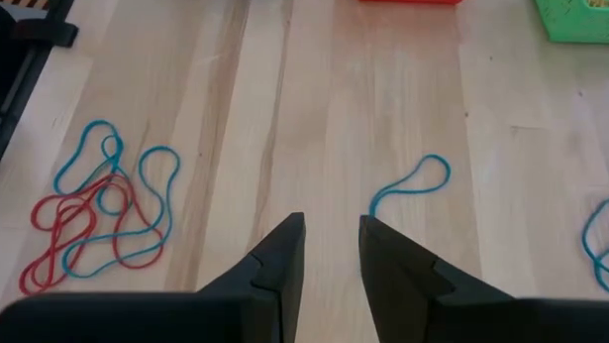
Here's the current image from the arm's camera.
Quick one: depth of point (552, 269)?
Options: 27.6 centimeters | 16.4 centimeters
27.6 centimeters
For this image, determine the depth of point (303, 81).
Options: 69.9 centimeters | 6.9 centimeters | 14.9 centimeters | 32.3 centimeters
32.3 centimeters
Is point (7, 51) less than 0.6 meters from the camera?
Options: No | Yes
Yes
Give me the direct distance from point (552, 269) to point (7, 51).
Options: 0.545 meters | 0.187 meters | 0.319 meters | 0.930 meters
0.545 meters
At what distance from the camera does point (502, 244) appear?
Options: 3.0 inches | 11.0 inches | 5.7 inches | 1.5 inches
11.0 inches
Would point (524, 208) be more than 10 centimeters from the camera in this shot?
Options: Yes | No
Yes
